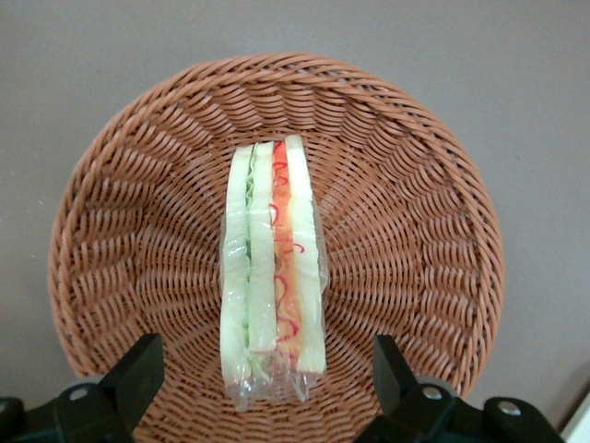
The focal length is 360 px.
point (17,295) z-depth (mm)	287
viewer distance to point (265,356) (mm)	155
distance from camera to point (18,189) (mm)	274
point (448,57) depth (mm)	262
